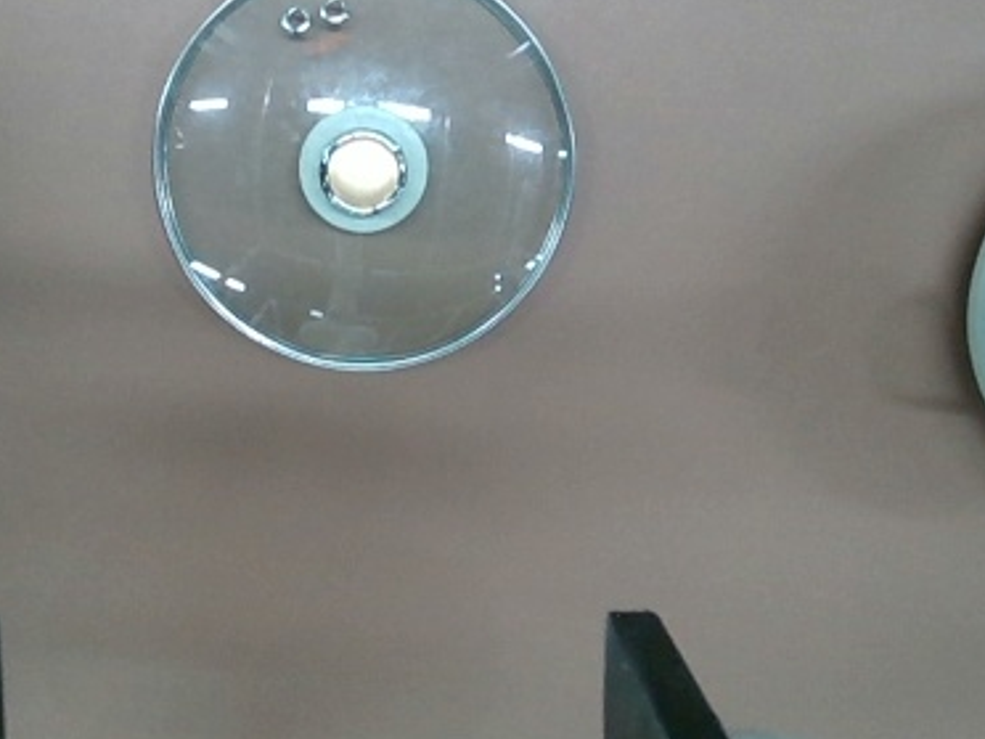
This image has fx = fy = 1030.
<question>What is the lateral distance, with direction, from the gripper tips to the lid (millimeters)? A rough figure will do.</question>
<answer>right by 6</answer>
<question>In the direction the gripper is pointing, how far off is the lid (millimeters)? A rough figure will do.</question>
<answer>418</answer>
